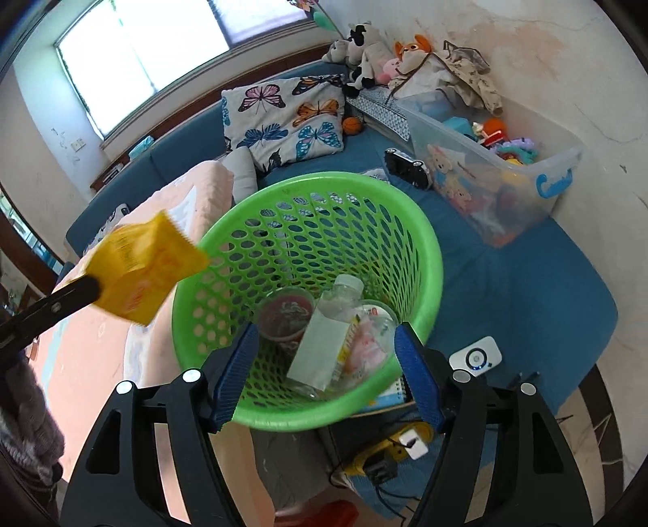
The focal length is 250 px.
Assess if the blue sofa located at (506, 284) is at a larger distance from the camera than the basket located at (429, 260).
yes
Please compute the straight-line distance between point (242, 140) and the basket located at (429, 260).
110.7 centimeters
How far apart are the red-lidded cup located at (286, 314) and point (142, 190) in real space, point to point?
133.3 centimeters
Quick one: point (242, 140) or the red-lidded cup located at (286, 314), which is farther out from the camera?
point (242, 140)
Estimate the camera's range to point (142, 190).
111.4 centimeters
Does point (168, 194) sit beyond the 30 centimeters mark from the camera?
yes
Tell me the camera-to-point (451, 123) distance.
56.5 centimeters
